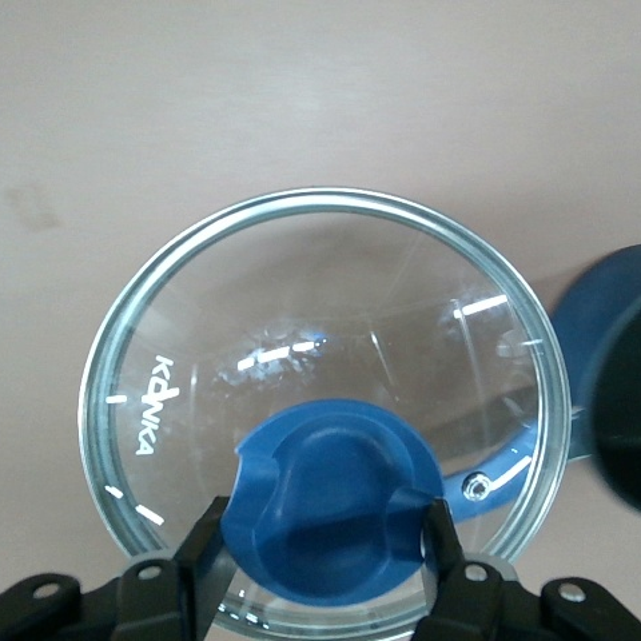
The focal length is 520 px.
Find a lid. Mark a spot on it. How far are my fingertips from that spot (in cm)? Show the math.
Where the fingertips would meet: pixel (328, 522), depth ≈ 16.4 cm
Lid: pixel (305, 297), depth ≈ 32.9 cm
Forward = object depth - fingertip depth = 32.9 - 16.4 = 16.5 cm
Right of the fingertips ≈ -2.5 cm
Down from the fingertips ≈ -8.1 cm
Straight-line distance = sqrt(forward^2 + right^2 + down^2) = sqrt(16.5^2 + (-2.5)^2 + (-8.1)^2) = 18.6 cm
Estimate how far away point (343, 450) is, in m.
0.14
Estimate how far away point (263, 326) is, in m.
0.33
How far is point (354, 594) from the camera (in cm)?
14.4
